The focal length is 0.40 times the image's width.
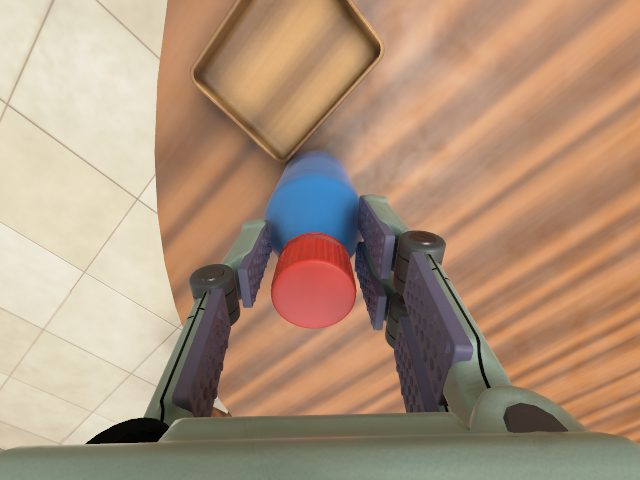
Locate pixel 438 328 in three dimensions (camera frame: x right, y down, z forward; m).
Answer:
(0.026, 0.019, 0.060)

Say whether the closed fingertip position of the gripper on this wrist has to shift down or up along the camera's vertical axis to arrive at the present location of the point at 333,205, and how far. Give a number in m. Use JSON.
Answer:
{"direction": "up", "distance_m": 0.022}

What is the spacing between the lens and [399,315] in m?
0.10

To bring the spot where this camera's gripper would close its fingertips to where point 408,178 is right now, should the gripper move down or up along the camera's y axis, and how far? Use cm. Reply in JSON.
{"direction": "up", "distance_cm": 6.2}

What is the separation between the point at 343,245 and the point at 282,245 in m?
0.03

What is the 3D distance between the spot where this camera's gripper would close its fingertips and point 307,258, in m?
0.04

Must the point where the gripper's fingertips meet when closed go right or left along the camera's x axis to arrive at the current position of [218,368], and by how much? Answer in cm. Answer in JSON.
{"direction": "left", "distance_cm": 2.7}

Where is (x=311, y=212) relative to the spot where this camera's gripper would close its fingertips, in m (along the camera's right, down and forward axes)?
(-0.001, -0.018, -0.003)

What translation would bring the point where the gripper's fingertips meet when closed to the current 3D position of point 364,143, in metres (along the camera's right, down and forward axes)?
(0.041, -0.089, 0.108)

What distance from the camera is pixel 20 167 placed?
0.96 meters

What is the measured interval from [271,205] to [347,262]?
0.204 feet

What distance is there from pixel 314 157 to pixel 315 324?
12.9 centimetres

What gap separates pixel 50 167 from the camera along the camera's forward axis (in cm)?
96.5

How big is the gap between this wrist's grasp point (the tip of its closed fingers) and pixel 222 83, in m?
0.16

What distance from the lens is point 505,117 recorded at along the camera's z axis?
0.23m

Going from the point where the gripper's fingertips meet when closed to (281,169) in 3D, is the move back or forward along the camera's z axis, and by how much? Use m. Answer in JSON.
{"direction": "forward", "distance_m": 0.117}

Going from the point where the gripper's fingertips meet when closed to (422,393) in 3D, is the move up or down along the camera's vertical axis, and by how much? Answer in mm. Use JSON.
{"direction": "down", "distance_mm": 34}

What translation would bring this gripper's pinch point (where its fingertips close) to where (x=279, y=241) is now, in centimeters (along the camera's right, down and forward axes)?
(-1.7, -0.5, 0.0)

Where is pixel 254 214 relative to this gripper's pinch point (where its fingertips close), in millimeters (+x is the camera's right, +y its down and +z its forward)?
(-61, -30, 136)

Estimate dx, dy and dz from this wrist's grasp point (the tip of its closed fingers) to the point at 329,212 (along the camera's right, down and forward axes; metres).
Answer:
(0.007, -0.018, -0.001)
